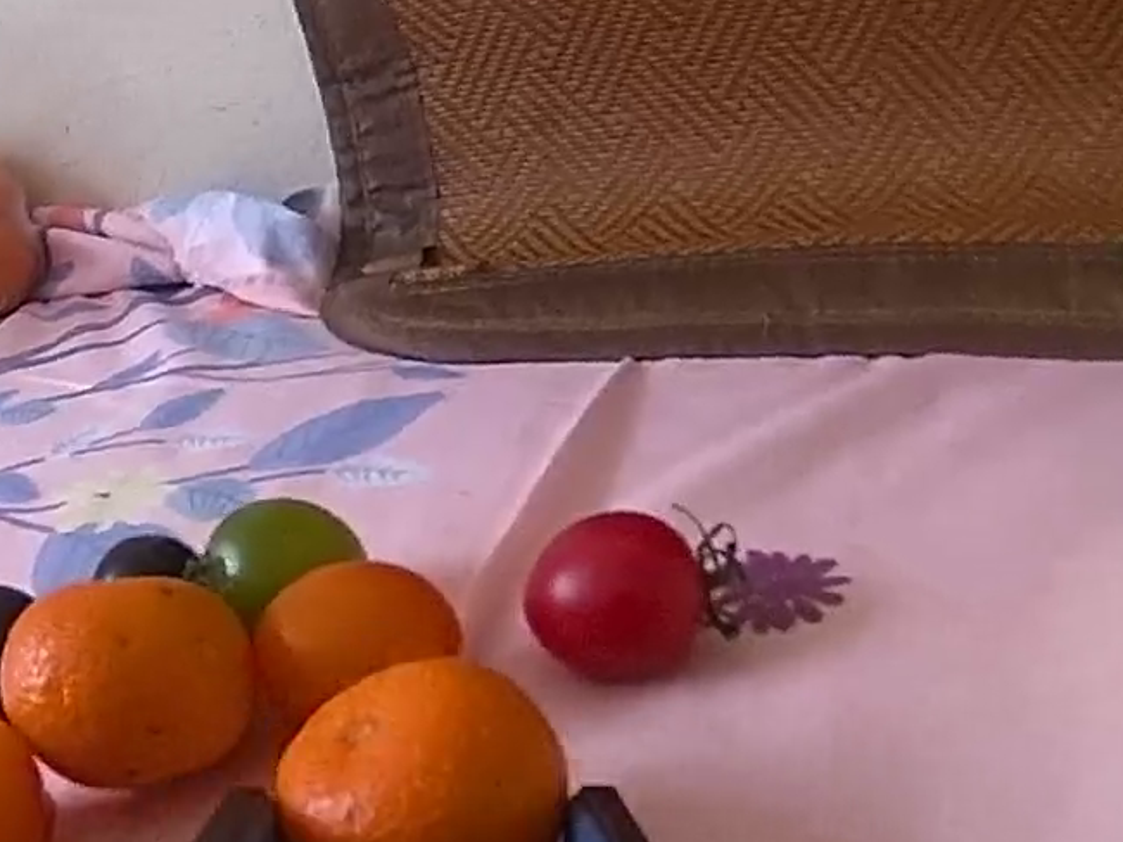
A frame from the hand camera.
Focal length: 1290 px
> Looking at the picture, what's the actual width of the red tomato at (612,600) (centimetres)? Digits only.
2.9
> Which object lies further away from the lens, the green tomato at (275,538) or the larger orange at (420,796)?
green tomato
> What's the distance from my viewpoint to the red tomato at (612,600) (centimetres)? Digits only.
20.0
